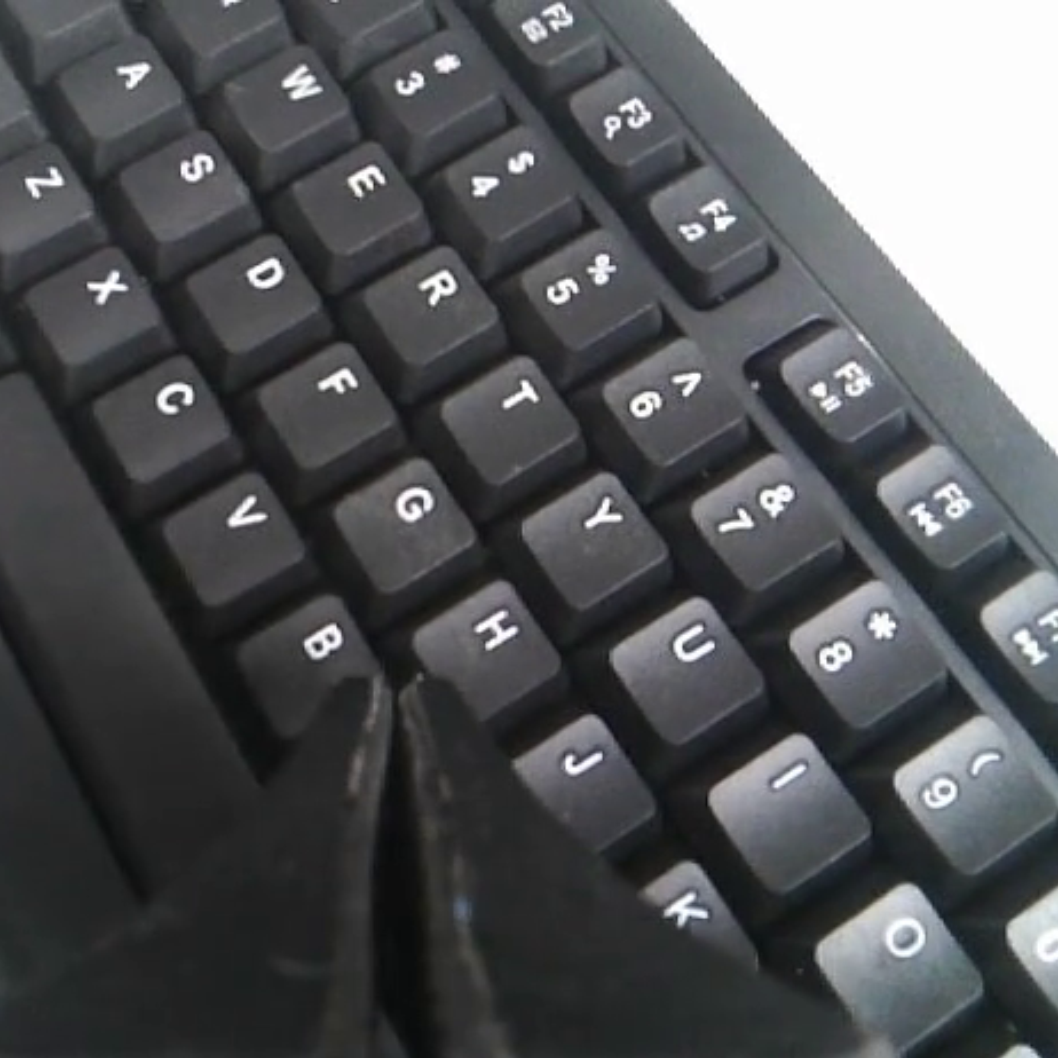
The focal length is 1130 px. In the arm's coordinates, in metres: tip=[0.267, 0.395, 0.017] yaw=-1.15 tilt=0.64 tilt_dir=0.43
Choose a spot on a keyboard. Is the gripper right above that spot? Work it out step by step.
Keyboard: pixel (214, 360)
Where the gripper would land: (390, 820)
Gap right in the image: about -0.024 m
Gap up in the image: about 0.058 m
Image right, in the arm's axes = (cos(yaw), sin(yaw)) = (cos(-1.15), sin(-1.15)) = (0.408, -0.913)
Image up, in the arm's axes = (-sin(yaw), cos(yaw)) = (0.913, 0.408)
Move = gap right * image right + gap up * image up = -0.024 * (0.408, -0.913) + 0.058 * (0.913, 0.408) = (0.043, 0.046) m
Target = tip + move = (0.267, 0.395) + (0.043, 0.046) = (0.310, 0.441) m
Distance to move = sqrt(0.043^2 + 0.046^2) = 0.063 m
Lined up (within 0.02 m)? 0.063 >= 0.02, so no
